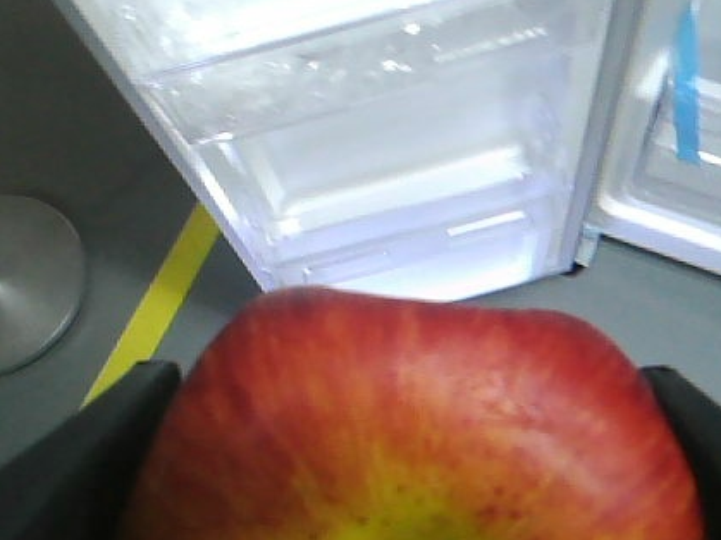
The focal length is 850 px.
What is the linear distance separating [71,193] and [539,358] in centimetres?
134.7

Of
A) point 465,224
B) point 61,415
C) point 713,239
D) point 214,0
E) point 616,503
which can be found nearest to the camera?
point 616,503

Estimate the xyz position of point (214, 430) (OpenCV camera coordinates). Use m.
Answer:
(-0.015, 0.017, 0.093)

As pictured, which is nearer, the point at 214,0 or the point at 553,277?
the point at 214,0

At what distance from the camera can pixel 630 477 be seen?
0.294 ft

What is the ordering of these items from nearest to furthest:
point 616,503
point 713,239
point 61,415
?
point 616,503, point 713,239, point 61,415

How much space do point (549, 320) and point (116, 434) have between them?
0.051 metres

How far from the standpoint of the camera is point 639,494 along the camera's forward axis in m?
0.089

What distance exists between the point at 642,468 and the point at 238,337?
0.047 m

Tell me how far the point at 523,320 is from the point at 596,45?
58.3 cm

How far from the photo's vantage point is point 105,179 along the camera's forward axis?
4.430 feet

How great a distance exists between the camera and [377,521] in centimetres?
8.9

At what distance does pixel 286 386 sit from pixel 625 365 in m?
0.040

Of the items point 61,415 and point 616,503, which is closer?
point 616,503

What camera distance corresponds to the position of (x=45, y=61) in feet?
4.784

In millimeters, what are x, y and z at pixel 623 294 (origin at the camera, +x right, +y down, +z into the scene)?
(363, 35, 1158)

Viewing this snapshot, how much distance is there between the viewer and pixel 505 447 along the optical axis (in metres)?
0.090

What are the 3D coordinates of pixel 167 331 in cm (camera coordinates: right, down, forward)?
(-27.4, 8.7, 124.8)

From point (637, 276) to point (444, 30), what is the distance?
2.466 feet

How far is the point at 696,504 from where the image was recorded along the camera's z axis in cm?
9.3

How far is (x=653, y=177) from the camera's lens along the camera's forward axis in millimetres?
1033

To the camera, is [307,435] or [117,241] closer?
[307,435]

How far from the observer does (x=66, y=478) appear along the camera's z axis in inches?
3.48
